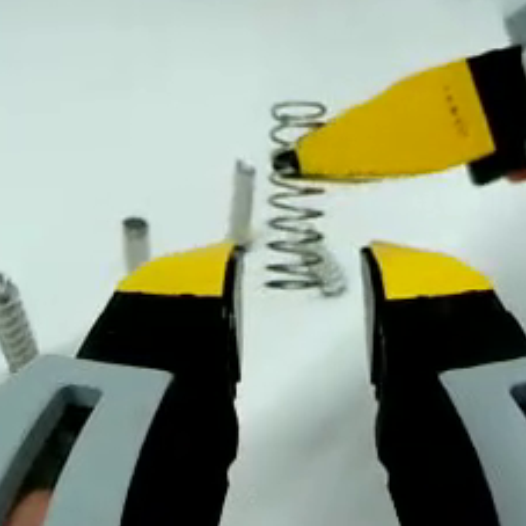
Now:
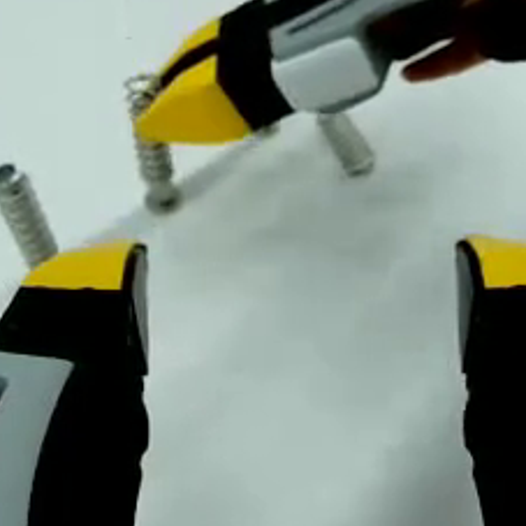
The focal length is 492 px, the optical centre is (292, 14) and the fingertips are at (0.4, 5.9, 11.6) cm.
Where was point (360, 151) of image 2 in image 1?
[331, 275]
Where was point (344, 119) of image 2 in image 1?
[316, 243]
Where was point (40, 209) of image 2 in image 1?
[25, 318]
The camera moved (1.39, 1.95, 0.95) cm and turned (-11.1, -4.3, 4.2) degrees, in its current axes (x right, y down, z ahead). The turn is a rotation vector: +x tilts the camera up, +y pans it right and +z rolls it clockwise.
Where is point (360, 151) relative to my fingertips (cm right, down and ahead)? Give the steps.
In image 1: (331, 275)
Lens distortion: too large to triangulate
Depth by eye ≈ 24.5 cm
Right of the camera ≈ 3.5 cm
Down from the camera ≈ 7.1 cm
Offset = (right, down, depth) − fingertips = (3.5, 7.1, 24.5) − (0.4, 5.9, 11.6) = (3.1, 1.2, 12.9) cm
Would closing now pinch that exact spot? no
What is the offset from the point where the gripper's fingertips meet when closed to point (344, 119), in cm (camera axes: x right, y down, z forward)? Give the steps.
In image 1: (316, 243)
Lens distortion: too large to triangulate
Depth by eye ≈ 26.7 cm
Right of the camera = (x − centre x) × depth ÷ focal length = (344 − 292) × 26.7 ÷ 492 = 2.8 cm
Down from the camera = (y − centre y) × depth ÷ focal length = (119 − 14) × 26.7 ÷ 492 = 5.7 cm
Offset = (right, down, depth) − fingertips = (2.8, 5.7, 26.7) − (0.4, 5.9, 11.6) = (2.4, -0.2, 15.1) cm
Would closing now pinch that exact spot? no
